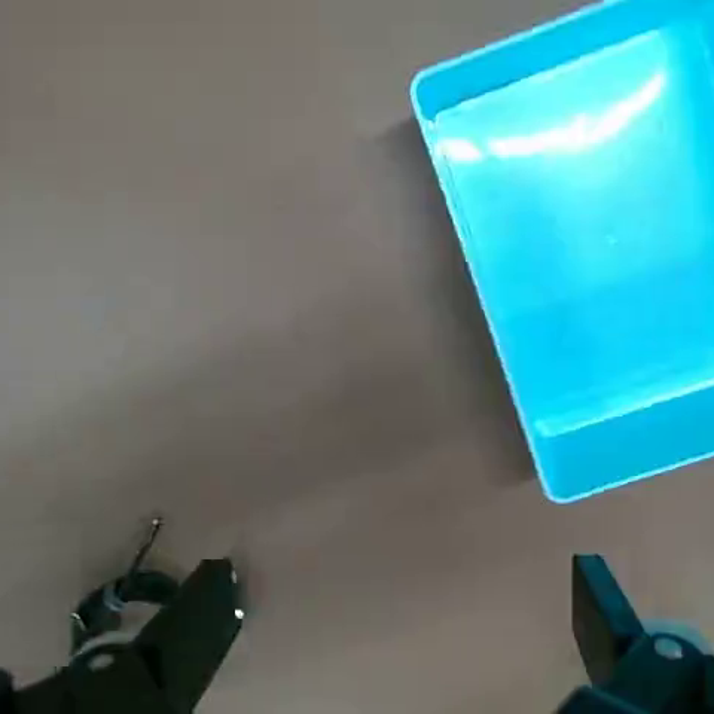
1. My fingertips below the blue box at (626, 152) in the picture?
yes
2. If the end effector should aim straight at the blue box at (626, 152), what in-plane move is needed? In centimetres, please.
15.7 centimeters right, then 18.4 centimeters up
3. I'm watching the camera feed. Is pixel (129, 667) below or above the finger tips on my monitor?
below
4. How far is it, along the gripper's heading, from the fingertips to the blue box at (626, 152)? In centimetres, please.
32.7 centimeters
